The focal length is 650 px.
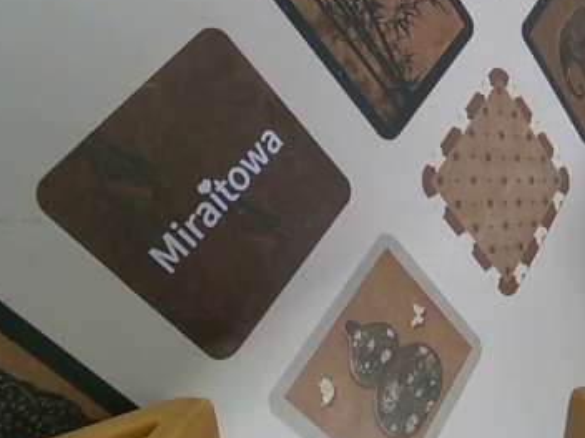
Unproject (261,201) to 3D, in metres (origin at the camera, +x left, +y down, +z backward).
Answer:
(0.005, -0.003, -0.107)

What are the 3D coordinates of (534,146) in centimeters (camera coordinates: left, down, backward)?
(-5.8, -1.7, -14.9)

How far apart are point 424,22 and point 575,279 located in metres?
0.077

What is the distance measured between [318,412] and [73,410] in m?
0.040

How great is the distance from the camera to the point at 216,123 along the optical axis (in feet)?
0.336

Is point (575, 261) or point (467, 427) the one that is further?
point (575, 261)

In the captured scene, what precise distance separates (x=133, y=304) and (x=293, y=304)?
27 millimetres

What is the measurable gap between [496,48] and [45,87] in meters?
0.097

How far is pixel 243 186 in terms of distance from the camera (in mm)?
105

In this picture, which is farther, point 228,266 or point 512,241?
point 512,241

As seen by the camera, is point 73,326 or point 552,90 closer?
point 73,326

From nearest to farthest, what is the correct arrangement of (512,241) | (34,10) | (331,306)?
(34,10) < (331,306) < (512,241)

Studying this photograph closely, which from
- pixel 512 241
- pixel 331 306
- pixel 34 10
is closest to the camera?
pixel 34 10

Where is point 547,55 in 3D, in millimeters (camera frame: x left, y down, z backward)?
(-64, -41, -153)

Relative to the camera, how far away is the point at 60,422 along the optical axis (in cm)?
9.0

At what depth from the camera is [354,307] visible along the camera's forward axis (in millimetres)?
117

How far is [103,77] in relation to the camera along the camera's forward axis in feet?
0.306

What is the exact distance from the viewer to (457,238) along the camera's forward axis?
0.437ft

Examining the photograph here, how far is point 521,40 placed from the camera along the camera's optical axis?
0.147 m

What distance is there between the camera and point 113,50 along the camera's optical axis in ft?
0.308

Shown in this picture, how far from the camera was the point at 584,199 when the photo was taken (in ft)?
0.524
